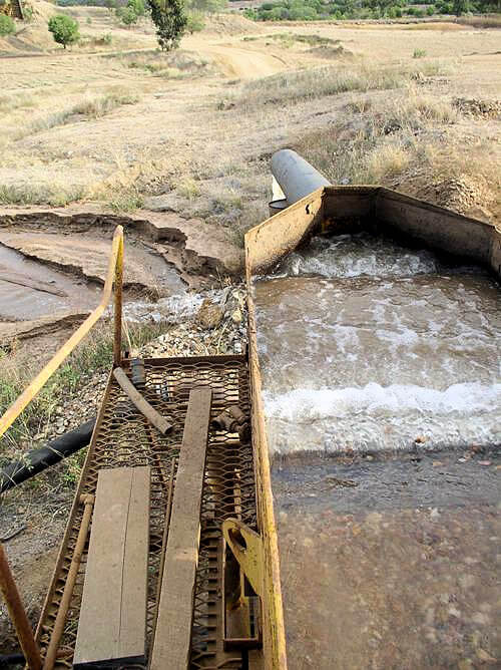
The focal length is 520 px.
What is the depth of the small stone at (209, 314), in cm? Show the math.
Edge pixels: (208, 299), (208, 329)
Physical size ≈ 31.5 cm
Size in pixels = 329 - 299 = 30 px
Depth = focal length × physical size / size in pixels = 520 × 31.5 / 30 = 546.0 cm
